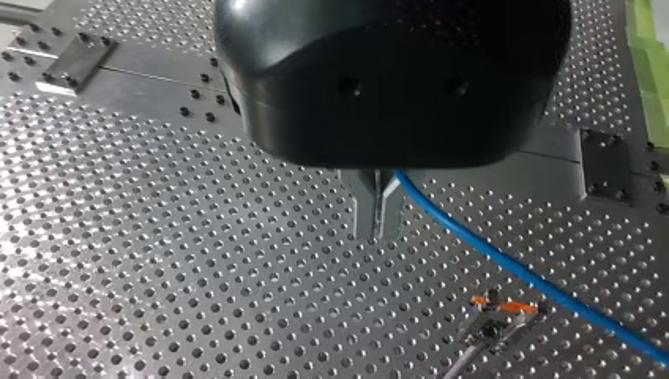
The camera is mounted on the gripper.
Comparing point (30,183) with point (570,111), the nearer to the camera is point (30,183).
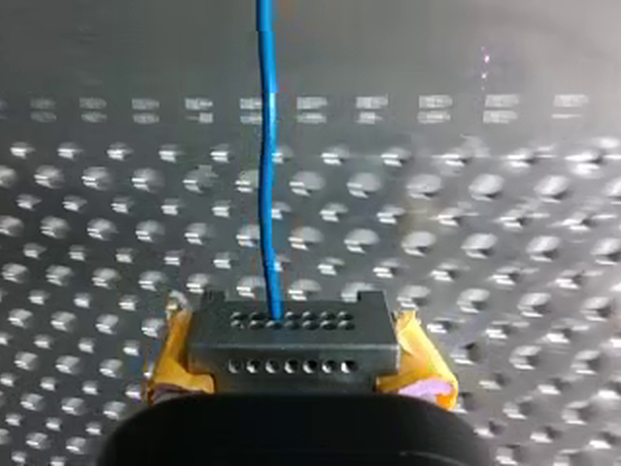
Comparing point (66,348) with point (391,121), the nearer to the camera is point (391,121).
